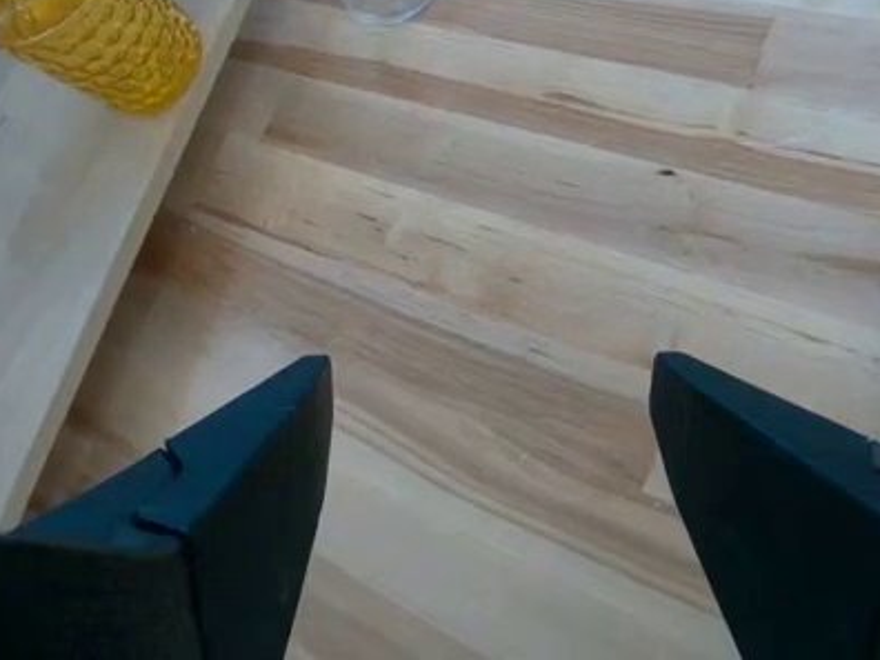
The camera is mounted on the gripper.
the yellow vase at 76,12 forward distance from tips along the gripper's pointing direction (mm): 215
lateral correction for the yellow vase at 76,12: left
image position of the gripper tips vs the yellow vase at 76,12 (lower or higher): lower
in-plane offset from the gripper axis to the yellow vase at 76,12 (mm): left 158; up 48
